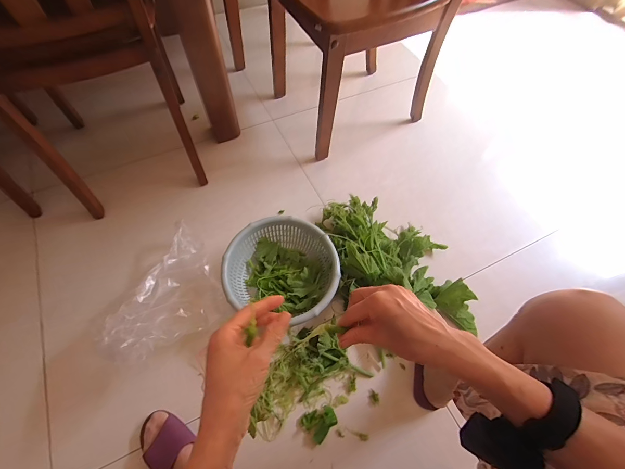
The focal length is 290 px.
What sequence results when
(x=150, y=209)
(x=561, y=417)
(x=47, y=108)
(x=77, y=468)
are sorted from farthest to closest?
1. (x=47, y=108)
2. (x=150, y=209)
3. (x=77, y=468)
4. (x=561, y=417)

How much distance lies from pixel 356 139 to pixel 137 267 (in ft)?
3.50

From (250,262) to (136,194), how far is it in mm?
514

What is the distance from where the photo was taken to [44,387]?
65.7 centimetres

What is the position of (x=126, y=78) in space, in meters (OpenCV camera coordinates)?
(-0.693, -0.580, 1.094)

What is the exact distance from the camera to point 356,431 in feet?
2.13

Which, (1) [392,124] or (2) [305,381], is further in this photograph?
(1) [392,124]

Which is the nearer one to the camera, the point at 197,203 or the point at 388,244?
the point at 388,244

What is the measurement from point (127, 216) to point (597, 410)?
3.586 ft

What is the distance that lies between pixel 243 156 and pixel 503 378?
0.96m

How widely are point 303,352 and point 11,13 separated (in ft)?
2.77

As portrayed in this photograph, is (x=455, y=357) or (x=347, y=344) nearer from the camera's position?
(x=455, y=357)

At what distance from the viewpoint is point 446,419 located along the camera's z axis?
2.149ft

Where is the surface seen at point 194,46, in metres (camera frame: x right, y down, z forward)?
(-0.318, -0.507, 0.799)

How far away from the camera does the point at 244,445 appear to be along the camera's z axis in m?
0.62

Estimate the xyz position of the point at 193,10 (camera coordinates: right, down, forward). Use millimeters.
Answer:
(-294, -552, 730)

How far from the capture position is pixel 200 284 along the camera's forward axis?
0.73m

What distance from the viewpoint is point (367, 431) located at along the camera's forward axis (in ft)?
2.13

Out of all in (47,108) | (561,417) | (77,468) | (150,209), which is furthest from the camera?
(47,108)

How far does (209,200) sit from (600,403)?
0.95 m

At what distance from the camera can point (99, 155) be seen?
108.7 cm

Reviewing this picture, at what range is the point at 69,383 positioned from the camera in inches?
26.12

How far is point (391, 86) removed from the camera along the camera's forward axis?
4.408 feet
